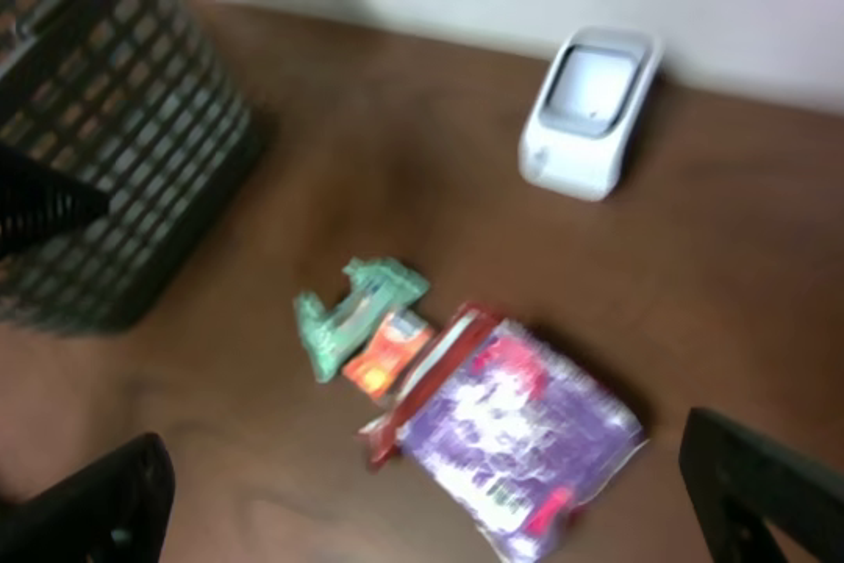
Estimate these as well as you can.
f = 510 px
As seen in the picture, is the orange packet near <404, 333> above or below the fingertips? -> In the picture, the orange packet near <404, 333> is above the fingertips.
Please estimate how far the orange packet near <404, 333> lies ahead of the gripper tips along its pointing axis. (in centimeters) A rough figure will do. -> Looks like 32 cm.
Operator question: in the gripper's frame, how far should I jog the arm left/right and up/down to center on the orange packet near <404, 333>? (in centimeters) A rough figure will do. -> The alignment correction needed for the orange packet near <404, 333> in the gripper's own frame is 1 cm to the left and 16 cm down.
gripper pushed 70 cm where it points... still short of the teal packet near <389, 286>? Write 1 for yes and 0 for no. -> 0
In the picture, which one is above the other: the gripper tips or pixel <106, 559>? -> In the picture, the gripper tips are above pixel <106, 559>.
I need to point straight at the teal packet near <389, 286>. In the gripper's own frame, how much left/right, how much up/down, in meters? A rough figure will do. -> Aligning the claw with the teal packet near <389, 286> in the gripper frame takes 0.02 m to the left and 0.13 m down.
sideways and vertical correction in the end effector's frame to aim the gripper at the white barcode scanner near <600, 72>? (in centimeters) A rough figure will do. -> Move the gripper 16 cm to the right and 5 cm up.
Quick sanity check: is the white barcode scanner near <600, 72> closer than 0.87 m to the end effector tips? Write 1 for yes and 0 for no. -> 1
